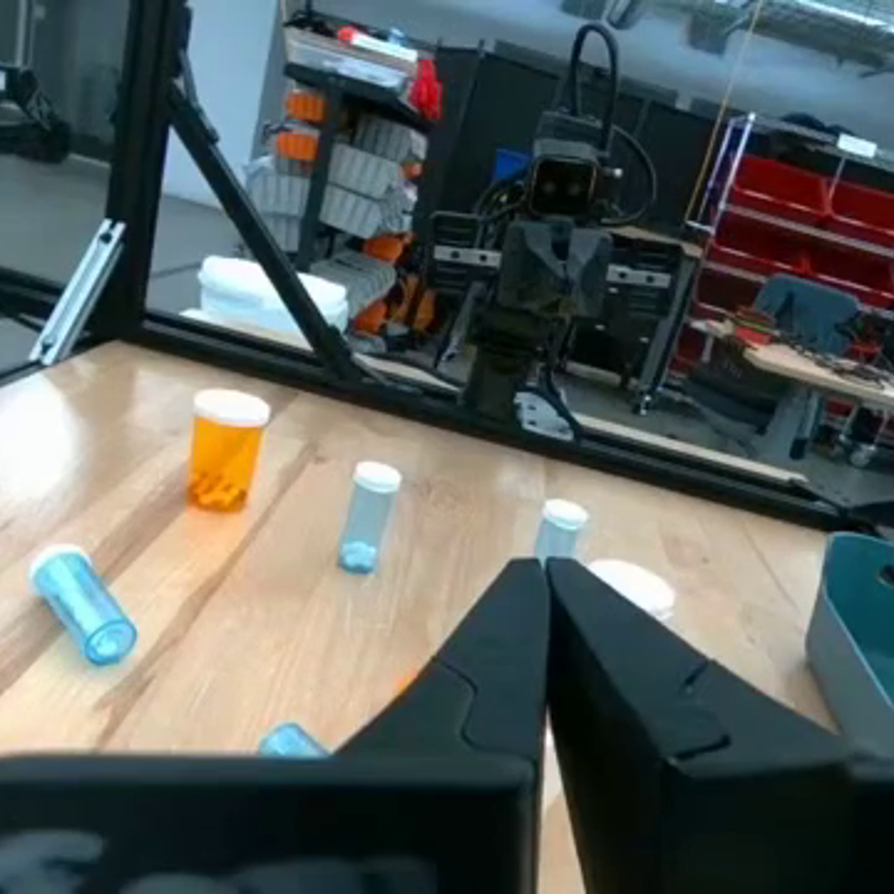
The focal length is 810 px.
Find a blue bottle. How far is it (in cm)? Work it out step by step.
Location: (376, 480)
Endpoints: (350, 569), (381, 464)
Size in pixels = √((381 − 350)² + (569 − 464)²) = 109 px
Real size ≈ 6.5 cm
Distance = focal length × real size ÷ size in pixels = 810 × 6.5 ÷ 109 = 48.3 cm
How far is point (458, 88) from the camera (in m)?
3.34
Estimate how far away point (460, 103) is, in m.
3.34
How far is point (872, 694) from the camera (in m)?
0.40
